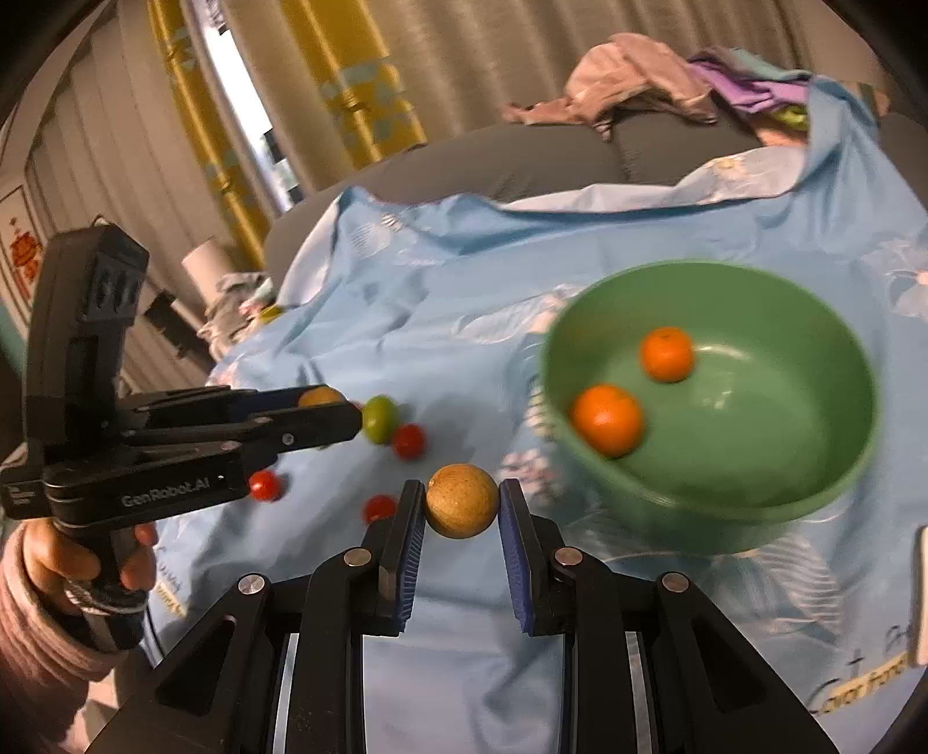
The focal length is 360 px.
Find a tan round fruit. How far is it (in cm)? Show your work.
Position in the image: (462, 496)
Endpoints: (461, 463), (461, 538)
Size in pixels = 538 - 463 = 75 px
Physical size ≈ 2.4 cm
Distance = focal length · physical size / size in pixels = 360 · 2.4 / 75 = 11.5 cm
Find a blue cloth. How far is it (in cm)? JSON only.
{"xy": [433, 304], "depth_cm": 44.0}
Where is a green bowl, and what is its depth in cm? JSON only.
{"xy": [768, 430], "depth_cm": 17.4}
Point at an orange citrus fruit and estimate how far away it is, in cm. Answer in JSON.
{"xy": [607, 417], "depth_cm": 19.7}
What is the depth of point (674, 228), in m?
0.40
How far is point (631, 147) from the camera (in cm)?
42.1
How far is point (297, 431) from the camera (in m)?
0.14
